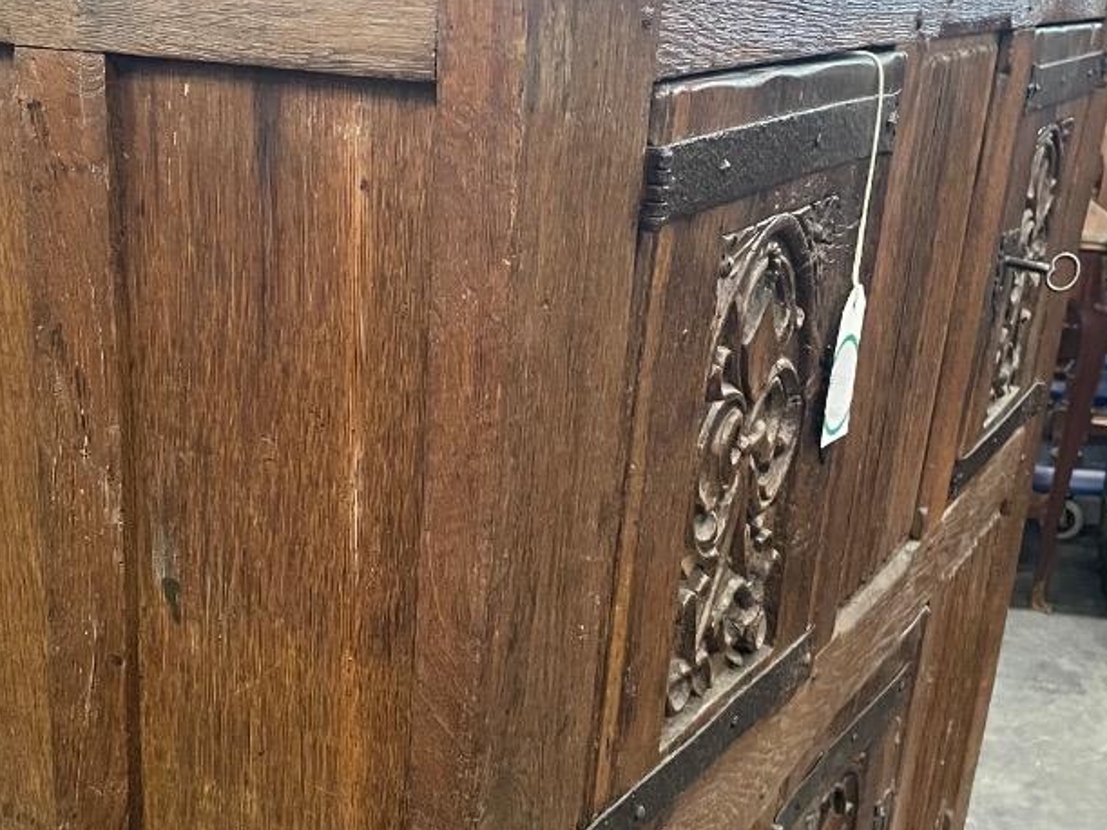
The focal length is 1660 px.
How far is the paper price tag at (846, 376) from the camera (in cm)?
157.7
